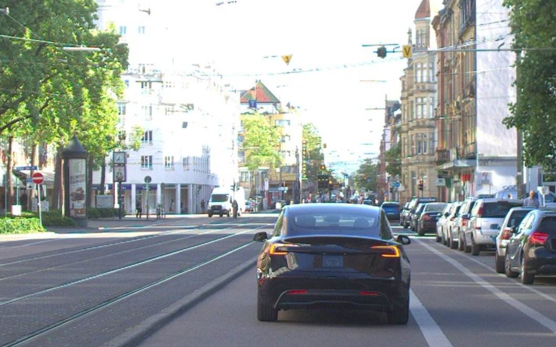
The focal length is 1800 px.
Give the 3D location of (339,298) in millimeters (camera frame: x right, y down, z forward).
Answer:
(697, 1408, 20454)

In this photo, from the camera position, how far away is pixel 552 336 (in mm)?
21236

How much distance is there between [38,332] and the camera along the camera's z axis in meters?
20.3

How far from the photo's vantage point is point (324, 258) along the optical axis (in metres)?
20.7

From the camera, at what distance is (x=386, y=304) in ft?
67.9

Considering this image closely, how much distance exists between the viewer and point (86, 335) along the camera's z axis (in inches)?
763

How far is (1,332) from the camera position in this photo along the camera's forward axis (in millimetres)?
20181

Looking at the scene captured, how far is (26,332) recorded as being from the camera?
20.4 metres

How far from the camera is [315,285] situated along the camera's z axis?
817 inches

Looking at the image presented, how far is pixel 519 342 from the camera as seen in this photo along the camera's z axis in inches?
800
